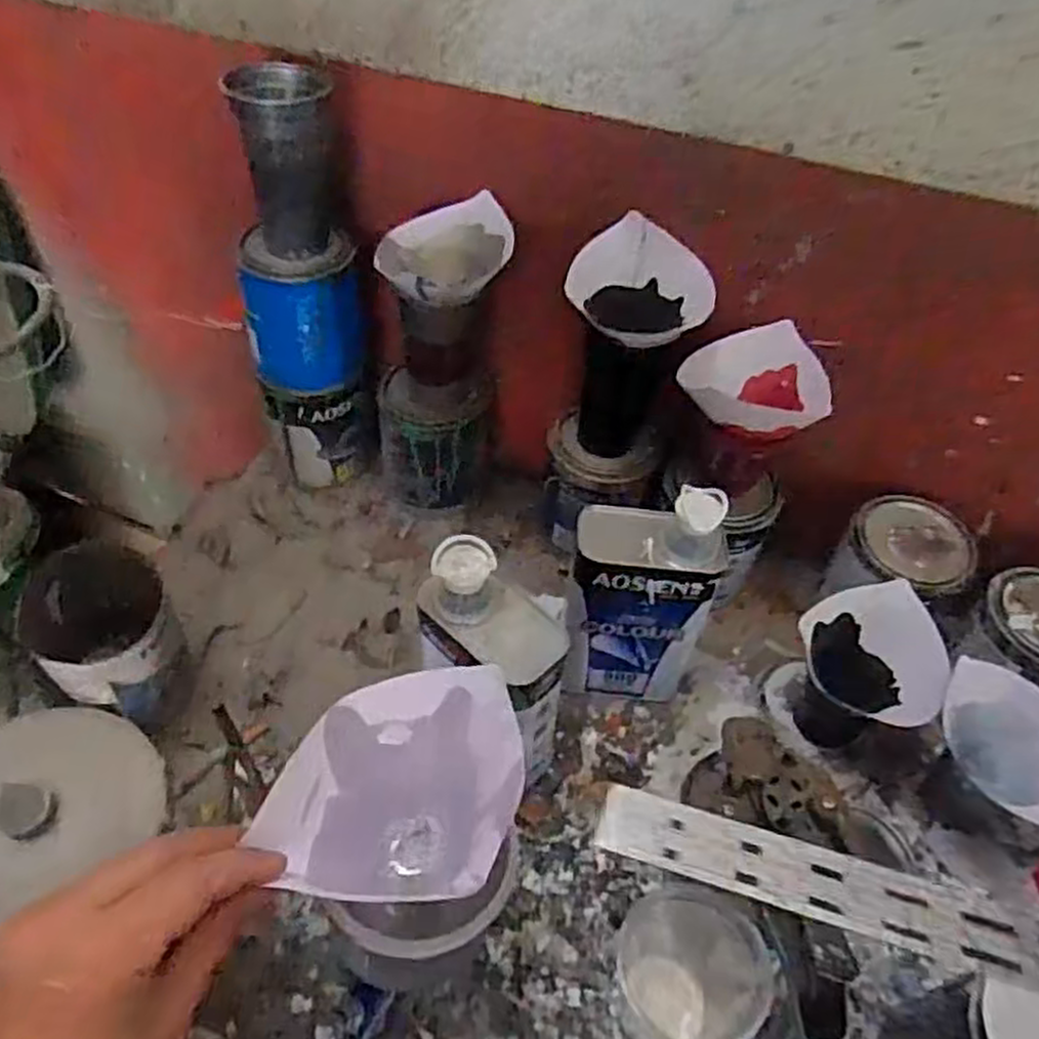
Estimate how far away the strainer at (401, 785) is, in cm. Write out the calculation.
Edges: (257, 810), (518, 810)
Physical size ≈ 12.6 cm
Size in pixels = 518 − 257 = 261 px
Focal length ≈ 800 px
Depth = focal length × physical size ÷ size in pixels = 800 × 12.6 ÷ 261 = 38.6 cm
